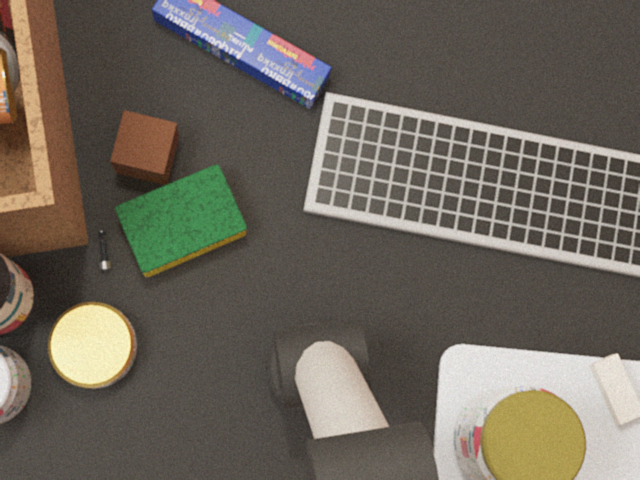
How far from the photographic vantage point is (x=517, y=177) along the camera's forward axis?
1.165 m

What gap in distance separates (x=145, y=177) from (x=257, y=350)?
214 mm

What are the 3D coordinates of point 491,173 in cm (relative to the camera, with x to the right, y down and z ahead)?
(18.2, -7.1, 116.0)

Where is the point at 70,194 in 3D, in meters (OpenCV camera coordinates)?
(-0.238, -0.043, 1.043)

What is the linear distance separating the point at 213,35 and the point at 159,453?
43.5 cm

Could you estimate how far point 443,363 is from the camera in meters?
0.911

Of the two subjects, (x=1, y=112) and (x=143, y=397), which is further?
(x=143, y=397)

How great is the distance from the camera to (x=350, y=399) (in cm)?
83.9

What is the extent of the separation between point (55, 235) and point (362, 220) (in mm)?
314

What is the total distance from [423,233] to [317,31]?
9.82 inches

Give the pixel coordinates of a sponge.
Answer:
[181, 220]

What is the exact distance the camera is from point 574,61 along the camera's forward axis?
47.46 inches

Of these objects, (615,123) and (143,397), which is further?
(615,123)

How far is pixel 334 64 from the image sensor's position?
118.4 cm

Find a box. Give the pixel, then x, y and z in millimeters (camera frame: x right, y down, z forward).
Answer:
(245, 46), at (-78, -203, 1144)

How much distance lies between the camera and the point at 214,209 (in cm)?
110.9

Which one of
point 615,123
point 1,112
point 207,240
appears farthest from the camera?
point 615,123

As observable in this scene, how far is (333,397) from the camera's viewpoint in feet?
2.792

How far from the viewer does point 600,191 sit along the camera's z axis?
1166 mm
